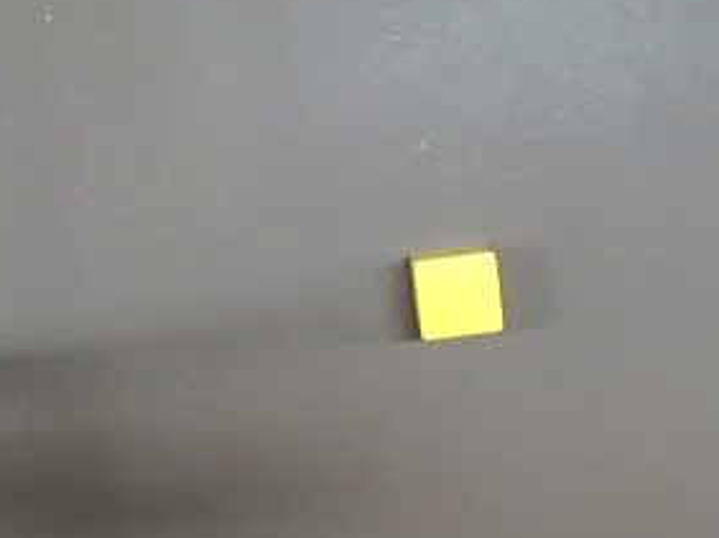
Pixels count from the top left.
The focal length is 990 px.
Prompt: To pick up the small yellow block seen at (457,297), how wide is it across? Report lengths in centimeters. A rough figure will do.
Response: 5 cm

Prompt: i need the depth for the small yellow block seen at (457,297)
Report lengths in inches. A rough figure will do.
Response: 24 in

